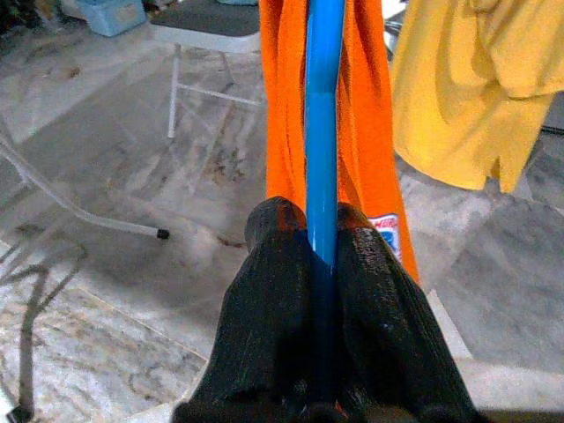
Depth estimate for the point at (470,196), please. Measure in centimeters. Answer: roughly 101.4 centimeters
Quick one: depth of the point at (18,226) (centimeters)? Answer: roughly 104.7 centimeters
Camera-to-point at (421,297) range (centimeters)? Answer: roughly 6.3 centimeters
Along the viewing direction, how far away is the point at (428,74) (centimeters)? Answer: roughly 84.1 centimeters
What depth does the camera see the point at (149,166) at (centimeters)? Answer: roughly 117.1 centimeters
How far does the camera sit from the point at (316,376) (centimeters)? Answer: roughly 6.7 centimeters
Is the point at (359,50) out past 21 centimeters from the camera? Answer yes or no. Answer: no
